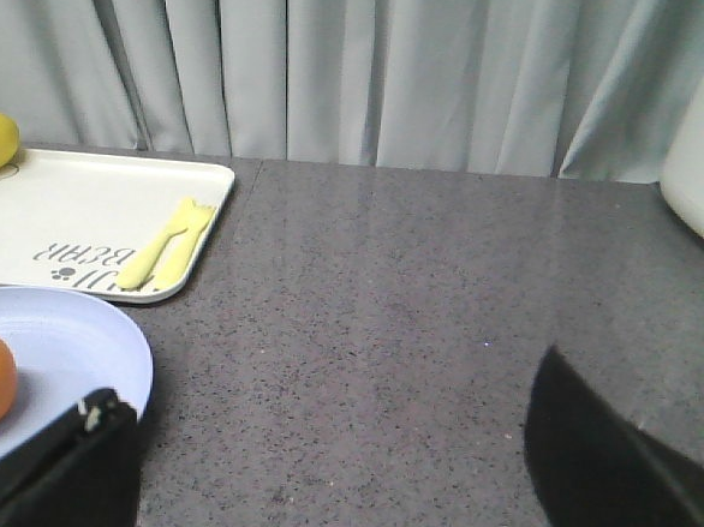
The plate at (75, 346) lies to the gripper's left.
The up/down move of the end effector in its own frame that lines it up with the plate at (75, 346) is 136 mm down.
